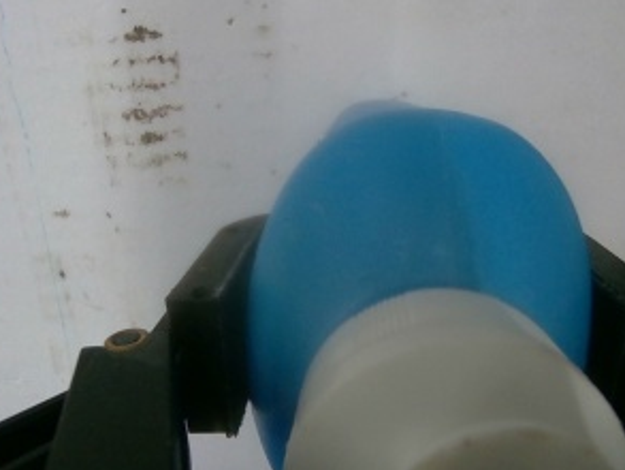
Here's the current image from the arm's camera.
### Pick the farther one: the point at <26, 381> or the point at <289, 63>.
the point at <26, 381>

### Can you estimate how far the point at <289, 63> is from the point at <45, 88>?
approximately 11.3 cm

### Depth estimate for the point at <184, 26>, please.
approximately 21.0 cm

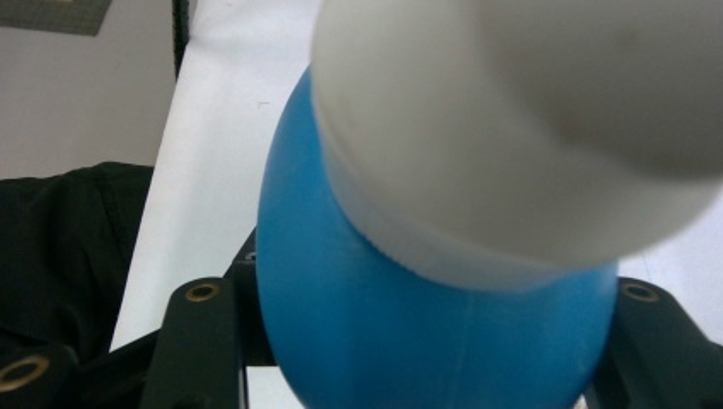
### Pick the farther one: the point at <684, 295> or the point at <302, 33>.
the point at <302, 33>

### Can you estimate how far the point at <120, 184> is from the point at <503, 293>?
approximately 37.2 cm

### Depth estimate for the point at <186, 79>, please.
approximately 25.2 cm

